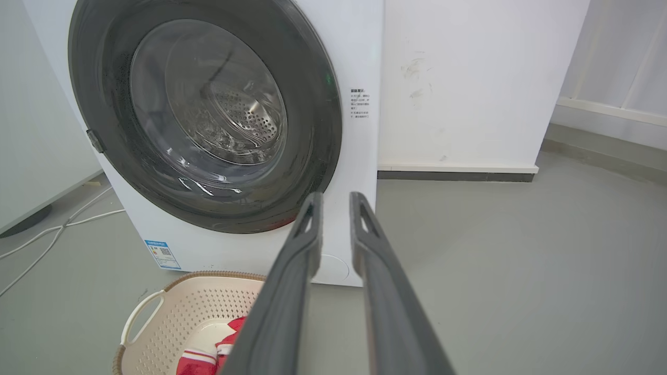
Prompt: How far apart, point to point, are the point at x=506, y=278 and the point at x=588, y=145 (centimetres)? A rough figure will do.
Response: 114

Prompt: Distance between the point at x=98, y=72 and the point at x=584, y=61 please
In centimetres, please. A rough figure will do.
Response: 183

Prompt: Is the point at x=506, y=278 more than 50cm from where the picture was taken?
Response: yes

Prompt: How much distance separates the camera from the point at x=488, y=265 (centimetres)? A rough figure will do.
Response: 75

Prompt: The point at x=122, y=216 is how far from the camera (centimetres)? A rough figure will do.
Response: 103

